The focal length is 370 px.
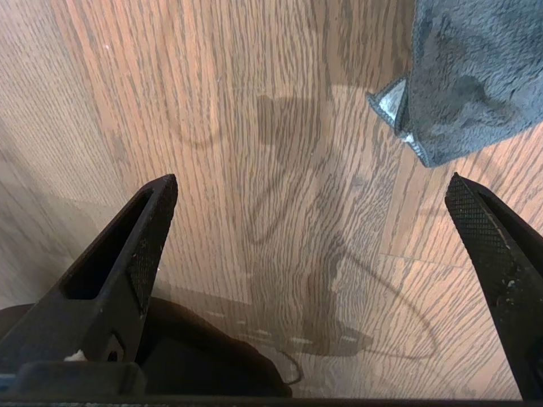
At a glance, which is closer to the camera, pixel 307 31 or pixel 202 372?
pixel 307 31

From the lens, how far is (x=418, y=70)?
6.56 inches

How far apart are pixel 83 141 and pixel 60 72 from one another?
2.57 inches

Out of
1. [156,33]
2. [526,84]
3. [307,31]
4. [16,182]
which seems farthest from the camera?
[16,182]

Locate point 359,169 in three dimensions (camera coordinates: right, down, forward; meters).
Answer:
(0.067, -0.026, 0.276)

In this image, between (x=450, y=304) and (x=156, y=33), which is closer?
(x=156, y=33)

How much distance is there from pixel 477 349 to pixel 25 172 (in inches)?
20.45

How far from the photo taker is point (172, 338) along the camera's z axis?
474 mm

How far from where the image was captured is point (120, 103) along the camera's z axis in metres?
0.298

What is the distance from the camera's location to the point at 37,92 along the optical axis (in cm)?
31.6

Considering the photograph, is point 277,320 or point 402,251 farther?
point 277,320

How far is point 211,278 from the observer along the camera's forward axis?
0.429 m

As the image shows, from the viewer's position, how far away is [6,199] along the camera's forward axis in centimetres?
44.2

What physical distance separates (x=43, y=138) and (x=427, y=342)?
0.448 metres

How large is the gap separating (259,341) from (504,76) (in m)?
0.441

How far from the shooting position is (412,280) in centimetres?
33.9

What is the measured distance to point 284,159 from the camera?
28.8cm

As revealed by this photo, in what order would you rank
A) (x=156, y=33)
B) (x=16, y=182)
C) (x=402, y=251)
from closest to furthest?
(x=156, y=33) < (x=402, y=251) < (x=16, y=182)

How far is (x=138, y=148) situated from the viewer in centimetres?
32.5

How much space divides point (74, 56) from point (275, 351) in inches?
16.39

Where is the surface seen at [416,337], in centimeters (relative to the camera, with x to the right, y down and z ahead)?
(16.0, 14.8, 39.8)

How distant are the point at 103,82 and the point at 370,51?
20.4cm

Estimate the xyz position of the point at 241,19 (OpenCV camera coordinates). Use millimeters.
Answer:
(-19, -115, 227)
